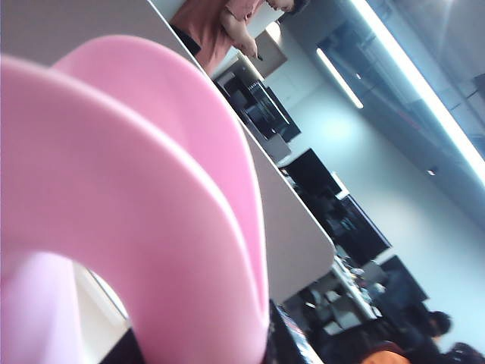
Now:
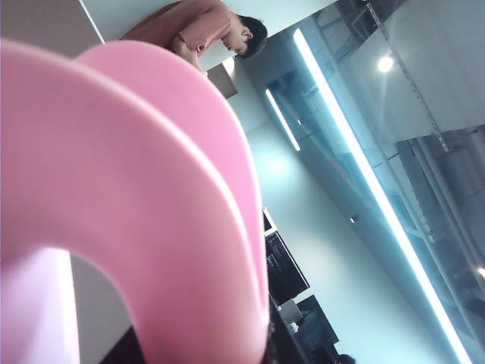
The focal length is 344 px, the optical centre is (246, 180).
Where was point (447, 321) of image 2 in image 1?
out of view
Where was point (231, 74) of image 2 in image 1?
[278, 41]
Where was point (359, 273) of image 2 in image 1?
[446, 228]
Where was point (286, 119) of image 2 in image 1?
[342, 76]
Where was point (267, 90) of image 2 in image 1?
[318, 50]
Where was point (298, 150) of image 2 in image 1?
[360, 108]
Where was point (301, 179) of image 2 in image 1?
[367, 137]
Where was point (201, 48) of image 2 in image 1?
[248, 15]
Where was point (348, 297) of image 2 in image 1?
[436, 254]
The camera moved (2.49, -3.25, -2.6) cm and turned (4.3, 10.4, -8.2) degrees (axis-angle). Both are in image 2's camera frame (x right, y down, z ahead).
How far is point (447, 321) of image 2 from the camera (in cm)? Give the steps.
In image 1: out of view, so can't triangulate
Depth by eye ≈ 409.5 cm
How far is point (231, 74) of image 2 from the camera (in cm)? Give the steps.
In image 1: (278, 41)
Lens distortion: small
Without the rotation = (278, 41) rotated by (-4.3, -10.4, 8.2) degrees = (233, 72)
Parallax in x = 233 - 231 = 2 px, too small to triangulate
Depth by eye ≈ 582.4 cm
